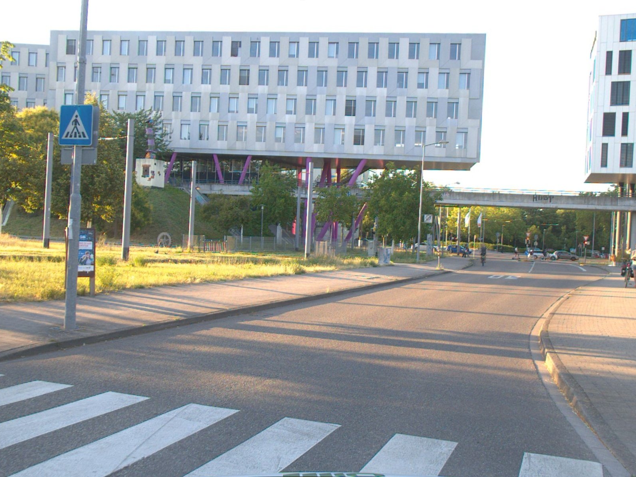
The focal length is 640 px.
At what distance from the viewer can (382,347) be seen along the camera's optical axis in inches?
374

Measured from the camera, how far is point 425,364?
807cm

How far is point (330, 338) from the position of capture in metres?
10.0

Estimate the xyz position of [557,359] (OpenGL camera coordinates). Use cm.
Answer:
(315, -151, -855)

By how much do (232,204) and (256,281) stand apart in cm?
4143

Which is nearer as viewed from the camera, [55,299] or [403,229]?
[55,299]

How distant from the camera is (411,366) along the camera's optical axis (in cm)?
787

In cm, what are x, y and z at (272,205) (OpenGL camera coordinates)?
(-463, 323, -6580)

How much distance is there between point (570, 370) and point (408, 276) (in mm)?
20921

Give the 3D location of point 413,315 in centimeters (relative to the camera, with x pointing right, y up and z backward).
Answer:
(204, -155, -1376)

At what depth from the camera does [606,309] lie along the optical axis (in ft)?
48.9

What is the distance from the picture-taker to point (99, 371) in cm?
701

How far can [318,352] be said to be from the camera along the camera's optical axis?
347 inches

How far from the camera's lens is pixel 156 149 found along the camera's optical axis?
74.1 metres

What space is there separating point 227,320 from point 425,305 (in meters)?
6.11

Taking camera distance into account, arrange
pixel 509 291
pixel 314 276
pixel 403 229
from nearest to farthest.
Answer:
pixel 509 291 → pixel 314 276 → pixel 403 229

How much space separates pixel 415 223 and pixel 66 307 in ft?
153

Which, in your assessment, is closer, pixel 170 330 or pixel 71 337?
pixel 71 337

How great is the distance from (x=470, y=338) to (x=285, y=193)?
56385 millimetres

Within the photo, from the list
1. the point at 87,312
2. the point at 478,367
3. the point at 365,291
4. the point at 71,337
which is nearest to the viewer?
the point at 478,367

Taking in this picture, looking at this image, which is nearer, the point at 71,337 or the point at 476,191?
the point at 71,337

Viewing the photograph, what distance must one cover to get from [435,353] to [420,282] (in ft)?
55.3

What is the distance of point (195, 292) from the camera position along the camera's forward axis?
15198mm
